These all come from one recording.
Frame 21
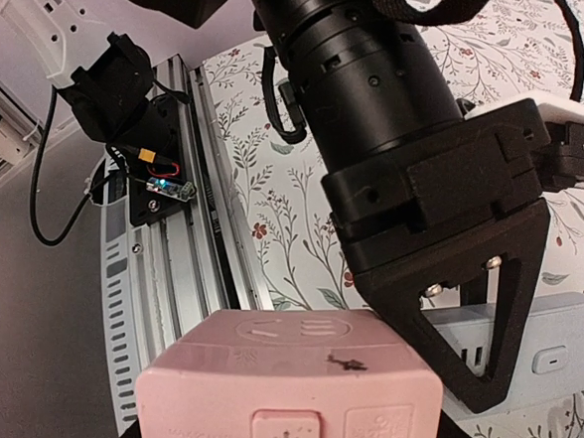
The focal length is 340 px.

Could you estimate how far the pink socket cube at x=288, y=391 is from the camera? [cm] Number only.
5.4
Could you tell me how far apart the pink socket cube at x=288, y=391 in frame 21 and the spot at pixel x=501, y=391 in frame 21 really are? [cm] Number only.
9.4
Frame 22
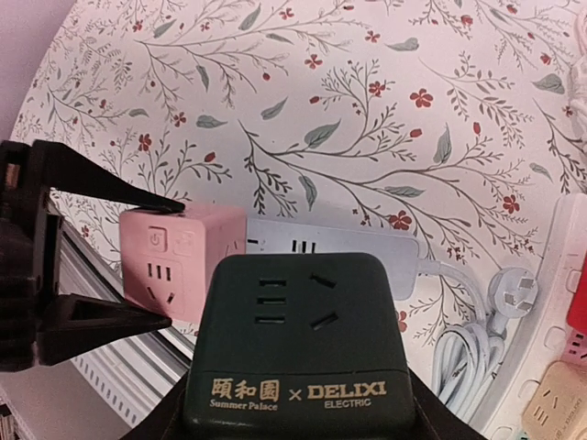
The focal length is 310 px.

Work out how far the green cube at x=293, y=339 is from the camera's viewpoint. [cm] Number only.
7.2
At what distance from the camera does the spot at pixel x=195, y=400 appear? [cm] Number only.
6.0
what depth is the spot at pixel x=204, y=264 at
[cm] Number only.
15.3
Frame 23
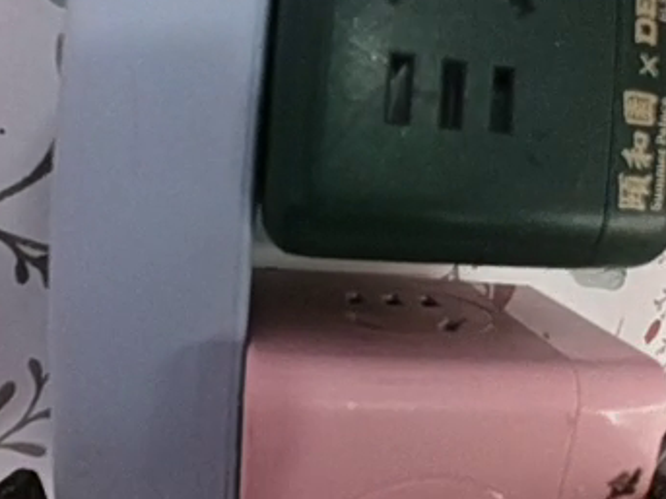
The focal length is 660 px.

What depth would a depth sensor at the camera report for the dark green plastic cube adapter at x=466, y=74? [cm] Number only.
7.5
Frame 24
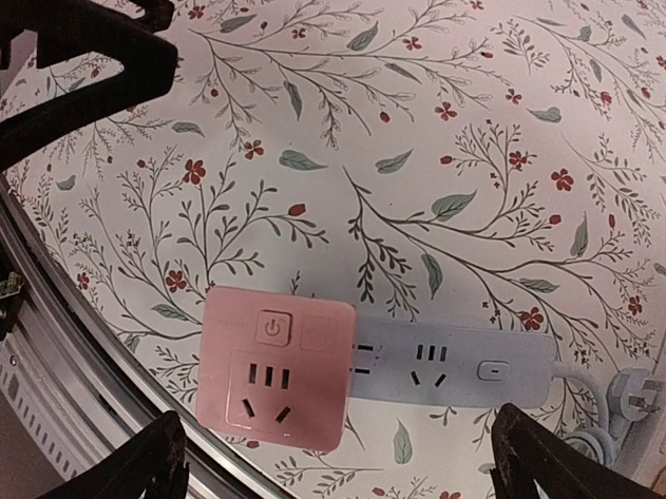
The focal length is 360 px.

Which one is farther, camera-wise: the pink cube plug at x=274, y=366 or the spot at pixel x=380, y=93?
spot at pixel x=380, y=93
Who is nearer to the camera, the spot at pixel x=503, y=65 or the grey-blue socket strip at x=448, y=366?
grey-blue socket strip at x=448, y=366
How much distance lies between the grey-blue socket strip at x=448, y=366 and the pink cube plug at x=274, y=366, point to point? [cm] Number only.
9.6
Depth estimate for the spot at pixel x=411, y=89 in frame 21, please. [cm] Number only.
9.6
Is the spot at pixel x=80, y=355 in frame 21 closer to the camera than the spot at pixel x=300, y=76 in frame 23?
no
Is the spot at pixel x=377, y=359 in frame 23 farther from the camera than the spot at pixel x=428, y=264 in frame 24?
no
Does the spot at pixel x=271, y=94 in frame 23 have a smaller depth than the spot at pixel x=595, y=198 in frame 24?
yes
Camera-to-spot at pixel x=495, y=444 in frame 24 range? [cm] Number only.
9.1
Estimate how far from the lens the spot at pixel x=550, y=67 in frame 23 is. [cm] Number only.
7.6
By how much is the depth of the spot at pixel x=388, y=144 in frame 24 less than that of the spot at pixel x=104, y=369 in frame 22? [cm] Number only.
6.6
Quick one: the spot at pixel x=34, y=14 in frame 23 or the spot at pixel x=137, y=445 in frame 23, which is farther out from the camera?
spot at pixel x=34, y=14 in frame 23
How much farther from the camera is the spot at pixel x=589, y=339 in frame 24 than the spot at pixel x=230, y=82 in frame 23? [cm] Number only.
11.4
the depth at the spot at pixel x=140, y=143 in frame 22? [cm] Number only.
28.1
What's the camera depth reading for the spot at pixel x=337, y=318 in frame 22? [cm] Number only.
7.6
